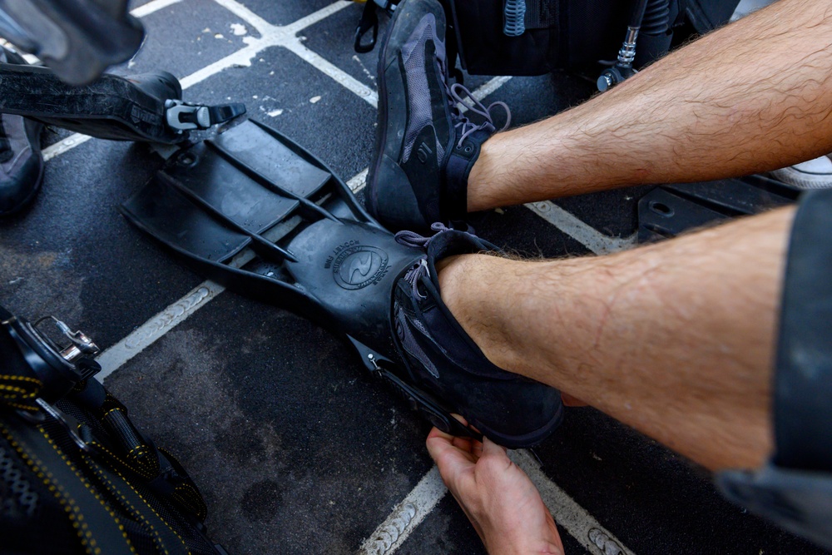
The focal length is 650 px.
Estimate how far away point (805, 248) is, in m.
0.290
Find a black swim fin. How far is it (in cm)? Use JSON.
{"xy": [286, 242], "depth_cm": 72.1}
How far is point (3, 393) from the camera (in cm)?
38.3
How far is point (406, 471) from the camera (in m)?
0.624
